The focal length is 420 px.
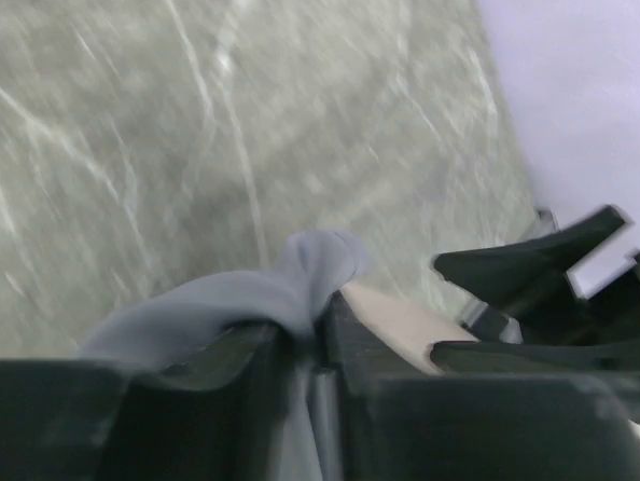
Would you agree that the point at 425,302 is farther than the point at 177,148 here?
Yes

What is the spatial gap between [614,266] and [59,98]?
0.789 m

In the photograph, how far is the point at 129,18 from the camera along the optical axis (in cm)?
32.0

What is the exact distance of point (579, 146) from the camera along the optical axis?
1.952 feet

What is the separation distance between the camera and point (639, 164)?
55.4cm

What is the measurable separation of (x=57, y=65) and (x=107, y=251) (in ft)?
0.450

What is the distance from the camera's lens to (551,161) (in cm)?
64.0

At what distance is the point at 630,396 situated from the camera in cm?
17.9

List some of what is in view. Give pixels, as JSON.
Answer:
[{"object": "grey pillowcase", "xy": [251, 293]}]

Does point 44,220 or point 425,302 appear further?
point 425,302

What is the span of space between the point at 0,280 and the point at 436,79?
488mm

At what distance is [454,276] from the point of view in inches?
11.63

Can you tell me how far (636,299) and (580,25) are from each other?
424mm

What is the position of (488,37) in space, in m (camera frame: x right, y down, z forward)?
(0.231, -0.278, 0.572)

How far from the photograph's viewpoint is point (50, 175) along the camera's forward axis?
0.301 metres

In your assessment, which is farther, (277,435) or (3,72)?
(3,72)

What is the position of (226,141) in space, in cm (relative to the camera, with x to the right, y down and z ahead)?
(-8.2, -8.7, 37.4)

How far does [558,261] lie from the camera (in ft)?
0.901
